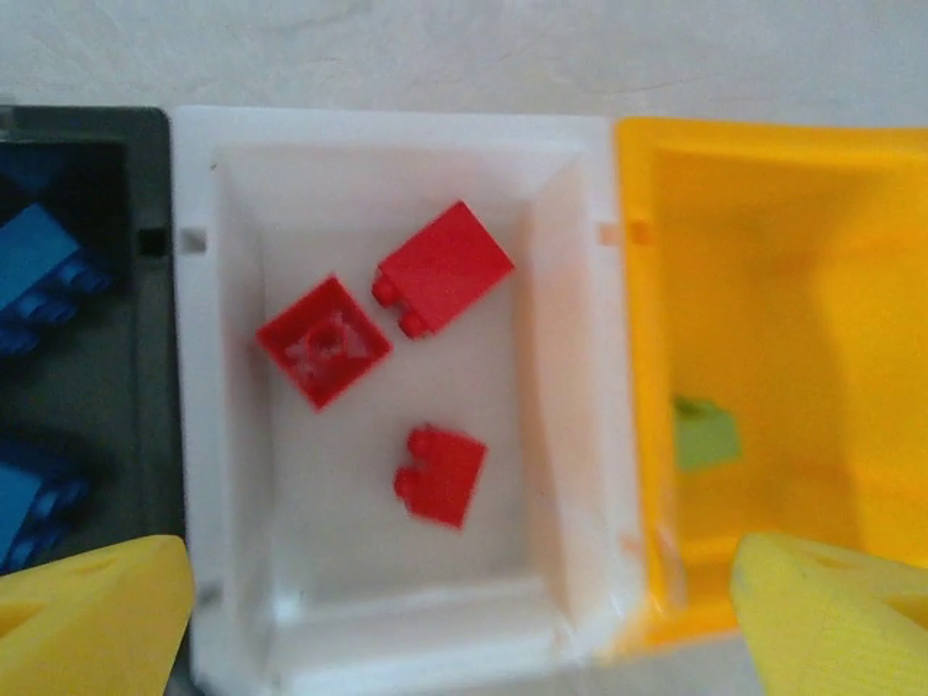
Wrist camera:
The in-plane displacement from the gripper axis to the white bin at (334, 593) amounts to 48 mm to the left and 110 mm down.
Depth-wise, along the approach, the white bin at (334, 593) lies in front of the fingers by 89 mm.
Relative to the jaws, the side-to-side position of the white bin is 48 mm to the left.
